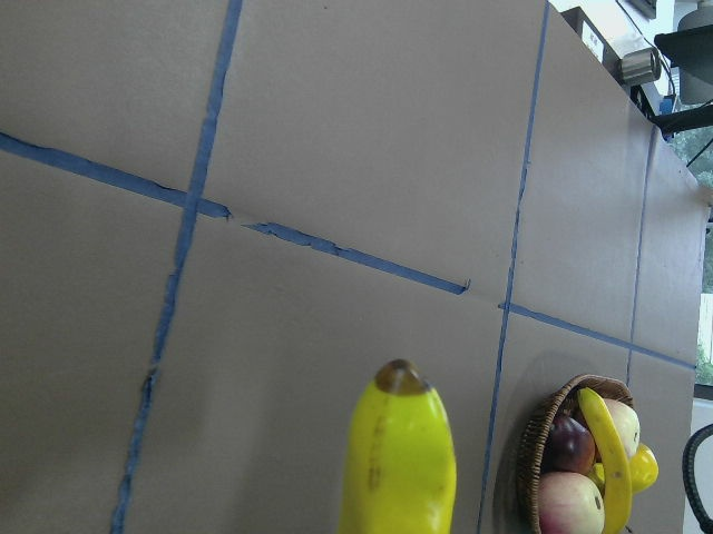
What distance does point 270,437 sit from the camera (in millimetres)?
380

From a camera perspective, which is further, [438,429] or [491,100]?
[491,100]

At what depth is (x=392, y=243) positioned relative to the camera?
0.47 m

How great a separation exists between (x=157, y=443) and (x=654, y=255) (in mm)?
926

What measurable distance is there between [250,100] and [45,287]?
0.595 feet

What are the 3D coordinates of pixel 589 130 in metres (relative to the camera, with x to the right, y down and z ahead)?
(0.338, -0.202, 0.751)

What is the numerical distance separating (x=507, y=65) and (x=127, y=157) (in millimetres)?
455

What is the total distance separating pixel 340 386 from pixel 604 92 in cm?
64.3

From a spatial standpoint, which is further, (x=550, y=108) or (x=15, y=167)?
(x=550, y=108)

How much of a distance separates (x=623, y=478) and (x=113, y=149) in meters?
0.64

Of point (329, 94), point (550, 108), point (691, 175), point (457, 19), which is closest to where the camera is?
point (329, 94)

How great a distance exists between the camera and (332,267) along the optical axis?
419 millimetres

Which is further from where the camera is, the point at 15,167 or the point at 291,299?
the point at 291,299

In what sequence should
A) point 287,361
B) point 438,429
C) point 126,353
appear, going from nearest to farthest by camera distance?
point 438,429 < point 126,353 < point 287,361

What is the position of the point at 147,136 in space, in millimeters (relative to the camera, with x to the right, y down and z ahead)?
(-128, -82, 317)

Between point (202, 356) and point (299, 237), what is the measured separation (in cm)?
11.4

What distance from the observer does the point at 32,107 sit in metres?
0.28

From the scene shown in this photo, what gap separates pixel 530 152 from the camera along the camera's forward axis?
63.3 centimetres

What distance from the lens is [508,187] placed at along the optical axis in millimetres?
600

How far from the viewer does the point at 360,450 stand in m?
0.26

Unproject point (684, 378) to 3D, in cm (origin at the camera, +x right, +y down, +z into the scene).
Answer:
(68.8, 22.9, 108.5)

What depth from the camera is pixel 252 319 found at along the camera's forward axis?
369 mm

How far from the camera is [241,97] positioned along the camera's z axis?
361 mm
